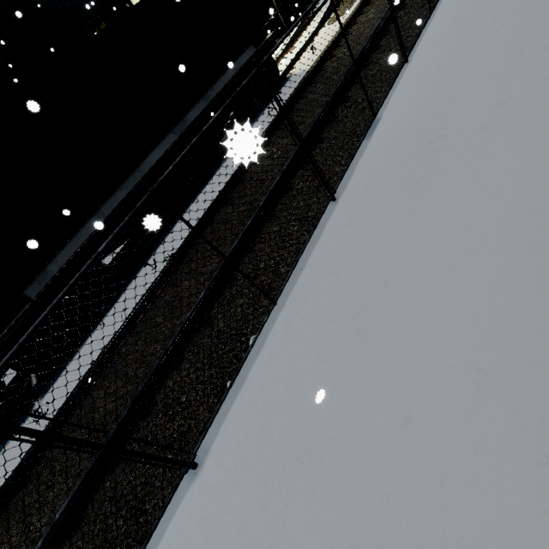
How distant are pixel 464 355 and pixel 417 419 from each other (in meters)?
0.73

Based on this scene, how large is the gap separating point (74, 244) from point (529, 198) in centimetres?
821

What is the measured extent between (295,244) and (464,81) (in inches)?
153

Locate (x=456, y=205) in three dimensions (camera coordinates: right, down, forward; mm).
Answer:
(2349, -890, 3537)

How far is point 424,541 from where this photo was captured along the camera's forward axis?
200cm

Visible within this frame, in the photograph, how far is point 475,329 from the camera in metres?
2.59

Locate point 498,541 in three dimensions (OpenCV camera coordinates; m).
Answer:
(1.49, 1.77, 1.82)

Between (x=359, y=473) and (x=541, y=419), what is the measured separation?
1471 mm

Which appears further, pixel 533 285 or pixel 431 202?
pixel 431 202

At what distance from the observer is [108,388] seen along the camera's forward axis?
4.90m

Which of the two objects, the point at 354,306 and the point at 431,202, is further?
the point at 431,202

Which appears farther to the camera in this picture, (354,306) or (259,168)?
(259,168)

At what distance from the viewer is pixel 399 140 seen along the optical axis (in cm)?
454

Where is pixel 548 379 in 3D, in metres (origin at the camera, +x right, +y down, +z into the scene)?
(2.12, 0.81, 2.12)

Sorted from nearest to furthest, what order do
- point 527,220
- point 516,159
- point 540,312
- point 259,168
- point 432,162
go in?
1. point 540,312
2. point 527,220
3. point 516,159
4. point 432,162
5. point 259,168

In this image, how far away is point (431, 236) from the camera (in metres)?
3.48

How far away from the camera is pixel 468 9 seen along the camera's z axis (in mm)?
5754

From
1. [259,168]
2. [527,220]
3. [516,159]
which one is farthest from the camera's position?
[259,168]

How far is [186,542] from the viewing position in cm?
264

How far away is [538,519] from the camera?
1.78 m

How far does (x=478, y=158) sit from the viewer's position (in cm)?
377

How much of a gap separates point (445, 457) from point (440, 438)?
131mm

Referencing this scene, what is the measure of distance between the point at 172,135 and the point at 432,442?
872 centimetres
